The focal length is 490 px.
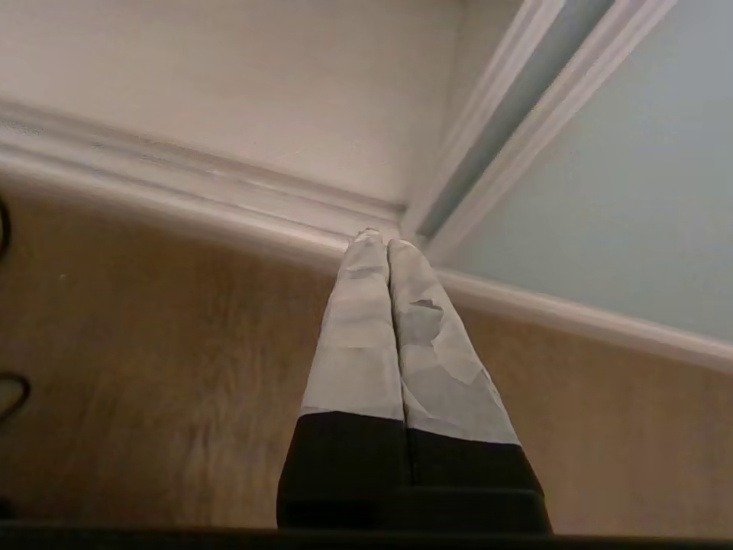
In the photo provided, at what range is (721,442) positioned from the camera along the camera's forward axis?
84.3cm

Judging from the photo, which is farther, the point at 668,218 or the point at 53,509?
the point at 53,509

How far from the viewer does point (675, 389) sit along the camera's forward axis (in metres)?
0.853

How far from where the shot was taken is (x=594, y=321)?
2.530 feet

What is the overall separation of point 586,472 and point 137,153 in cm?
83.3

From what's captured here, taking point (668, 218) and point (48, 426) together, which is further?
point (48, 426)

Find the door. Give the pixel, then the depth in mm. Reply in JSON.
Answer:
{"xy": [657, 168], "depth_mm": 434}

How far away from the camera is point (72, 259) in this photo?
0.703 m

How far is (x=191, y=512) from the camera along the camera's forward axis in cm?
62.9

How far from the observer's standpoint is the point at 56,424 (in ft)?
2.071

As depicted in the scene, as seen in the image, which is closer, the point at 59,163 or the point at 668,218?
the point at 668,218

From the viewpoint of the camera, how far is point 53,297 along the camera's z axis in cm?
68.1

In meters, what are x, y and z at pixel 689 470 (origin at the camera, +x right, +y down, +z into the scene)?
(0.518, 0.314, 0.815)

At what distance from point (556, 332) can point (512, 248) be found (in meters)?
0.284

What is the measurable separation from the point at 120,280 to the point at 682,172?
0.698m

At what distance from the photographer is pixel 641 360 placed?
85.4cm

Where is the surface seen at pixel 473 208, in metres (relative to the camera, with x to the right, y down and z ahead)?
(0.114, -0.071, 0.537)

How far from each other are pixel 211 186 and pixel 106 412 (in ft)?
1.135
